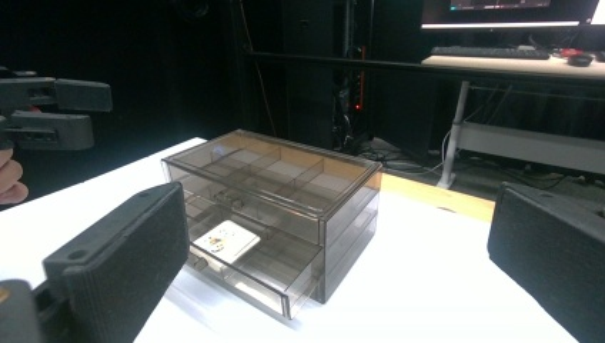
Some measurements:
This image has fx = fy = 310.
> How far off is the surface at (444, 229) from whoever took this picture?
414 mm.
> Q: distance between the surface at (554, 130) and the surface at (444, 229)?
1795 mm.
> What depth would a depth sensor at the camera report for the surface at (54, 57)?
1024 mm.
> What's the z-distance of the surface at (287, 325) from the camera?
288 mm.
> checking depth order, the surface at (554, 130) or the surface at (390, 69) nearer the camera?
The surface at (390, 69).
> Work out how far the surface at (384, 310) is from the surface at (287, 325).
95 mm.
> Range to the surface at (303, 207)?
279 mm.
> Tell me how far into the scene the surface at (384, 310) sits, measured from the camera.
301 mm.
